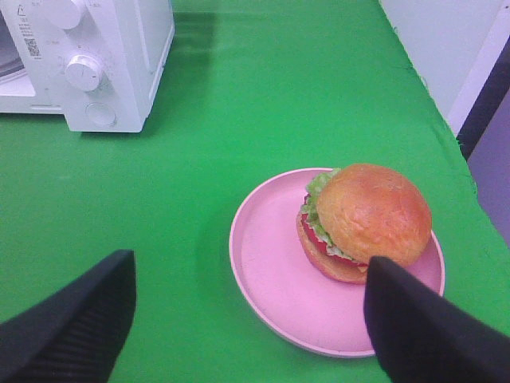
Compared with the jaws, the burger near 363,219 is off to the right.
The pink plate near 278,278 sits 27 cm from the gripper's fingertips.
